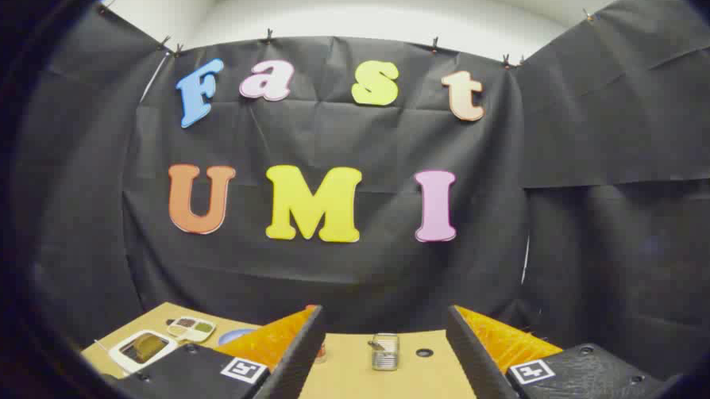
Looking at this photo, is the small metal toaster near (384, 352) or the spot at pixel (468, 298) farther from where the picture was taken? The spot at pixel (468, 298), it's more distant.
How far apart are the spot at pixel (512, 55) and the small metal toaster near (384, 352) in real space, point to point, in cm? roughly 155.4 cm
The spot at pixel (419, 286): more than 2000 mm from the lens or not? No
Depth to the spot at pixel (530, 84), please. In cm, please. I'd estimate 83.1 cm.
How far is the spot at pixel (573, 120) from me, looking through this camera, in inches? The camera is 24.5 in from the spot at pixel (573, 120).
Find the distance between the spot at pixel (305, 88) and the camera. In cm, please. It's 93.2 cm away.
